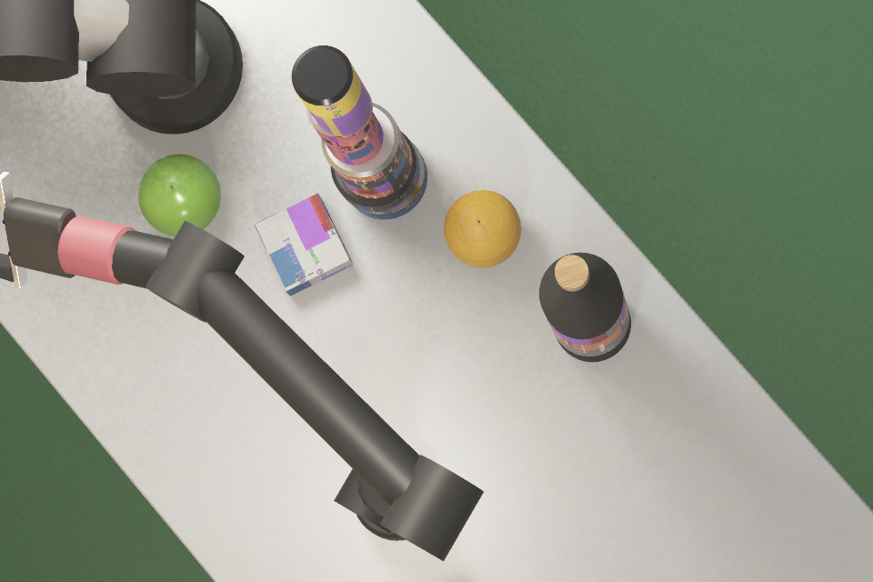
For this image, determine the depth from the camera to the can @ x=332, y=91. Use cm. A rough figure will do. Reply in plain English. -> Relative to the camera, the can @ x=332, y=91 sits at a depth of 252 centimetres.
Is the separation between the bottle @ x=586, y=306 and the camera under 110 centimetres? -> no
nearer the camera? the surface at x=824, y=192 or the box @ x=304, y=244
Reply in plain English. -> Comparing the surface at x=824, y=192 and the box @ x=304, y=244, the smaller distance from the camera belongs to the box @ x=304, y=244.
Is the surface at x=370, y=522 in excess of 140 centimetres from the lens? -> yes
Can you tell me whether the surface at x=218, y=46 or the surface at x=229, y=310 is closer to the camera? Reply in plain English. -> Looking at the surface at x=218, y=46 and the surface at x=229, y=310, the camera sits closer to the surface at x=229, y=310.
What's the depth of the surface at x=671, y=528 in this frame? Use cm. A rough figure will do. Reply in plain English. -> The depth of the surface at x=671, y=528 is 288 centimetres.
